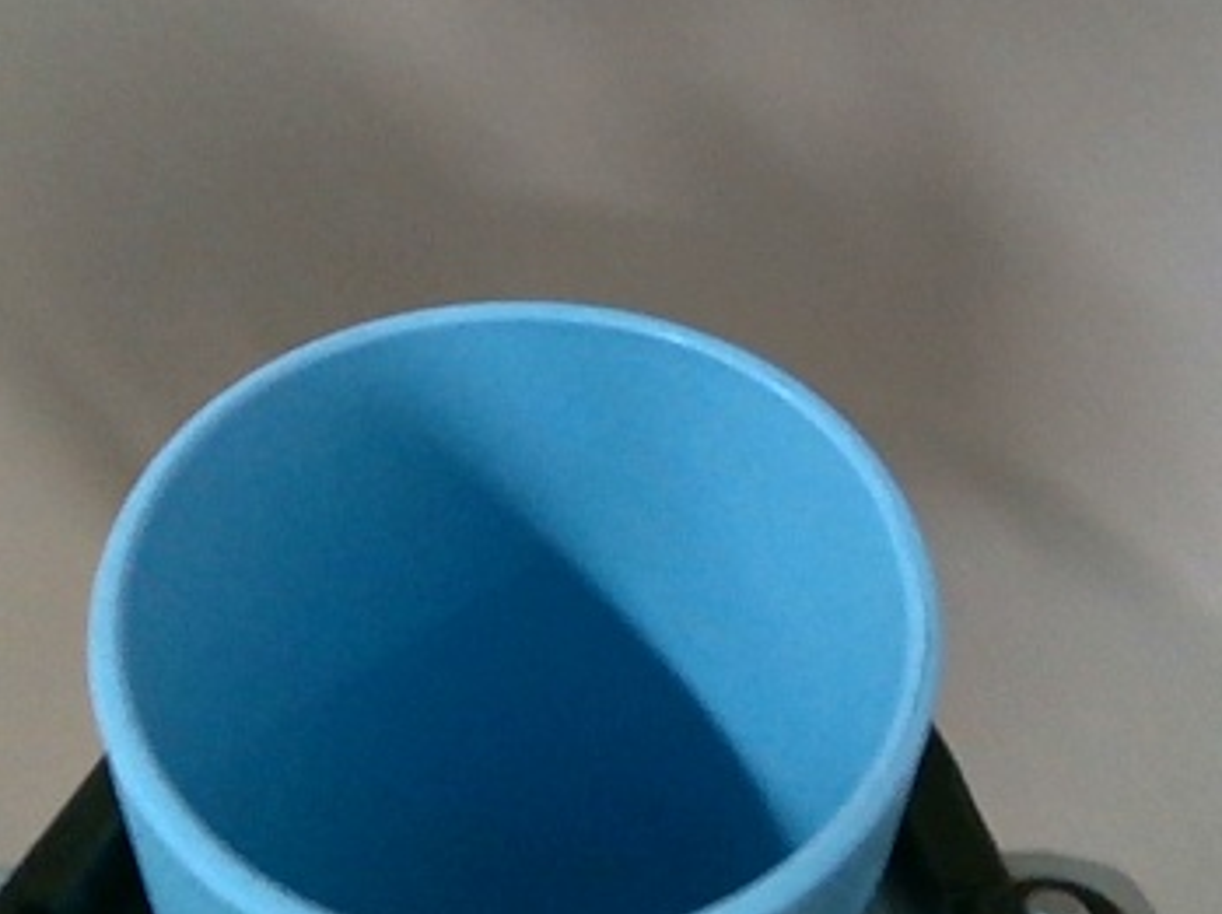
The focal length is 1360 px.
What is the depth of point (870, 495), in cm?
13.9
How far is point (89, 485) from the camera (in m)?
0.266
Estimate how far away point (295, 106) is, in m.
0.228
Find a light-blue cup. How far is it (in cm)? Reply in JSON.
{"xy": [516, 621], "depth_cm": 17.3}
